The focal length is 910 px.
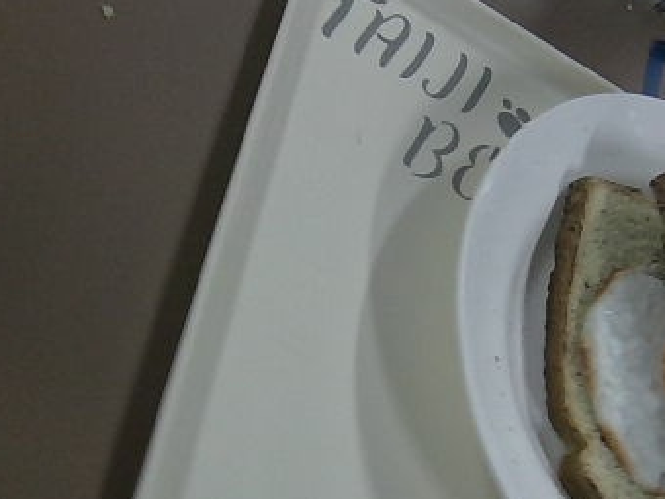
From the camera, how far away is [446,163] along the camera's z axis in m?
0.34

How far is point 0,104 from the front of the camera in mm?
271

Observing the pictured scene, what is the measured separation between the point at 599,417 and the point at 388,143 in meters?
0.12

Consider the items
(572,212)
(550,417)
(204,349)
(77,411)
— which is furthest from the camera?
(572,212)

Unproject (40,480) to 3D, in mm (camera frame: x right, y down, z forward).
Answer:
(-77, 61, 244)

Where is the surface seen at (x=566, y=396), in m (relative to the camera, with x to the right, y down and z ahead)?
(0.082, 0.051, 0.313)

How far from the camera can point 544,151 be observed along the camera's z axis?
0.34m

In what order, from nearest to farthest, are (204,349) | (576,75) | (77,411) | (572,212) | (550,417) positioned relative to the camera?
(77,411) → (204,349) → (550,417) → (572,212) → (576,75)

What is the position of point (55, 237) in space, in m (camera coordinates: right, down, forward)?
(-0.079, -0.003, 0.266)

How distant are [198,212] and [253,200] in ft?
0.06

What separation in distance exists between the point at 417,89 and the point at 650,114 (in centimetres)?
10.4

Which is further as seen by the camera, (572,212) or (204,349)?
(572,212)

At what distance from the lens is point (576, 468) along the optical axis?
1.011 feet

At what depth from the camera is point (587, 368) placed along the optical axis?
0.32m

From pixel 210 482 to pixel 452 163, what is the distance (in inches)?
6.02

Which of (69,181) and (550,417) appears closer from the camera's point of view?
(69,181)

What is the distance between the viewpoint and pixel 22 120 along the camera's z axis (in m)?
0.27

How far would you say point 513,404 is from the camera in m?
0.31

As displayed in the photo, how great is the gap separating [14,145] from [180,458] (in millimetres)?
102

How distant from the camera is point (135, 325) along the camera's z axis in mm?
269

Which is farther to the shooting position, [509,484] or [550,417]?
[550,417]

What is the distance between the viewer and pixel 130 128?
288 mm

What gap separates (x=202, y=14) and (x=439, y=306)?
130 millimetres
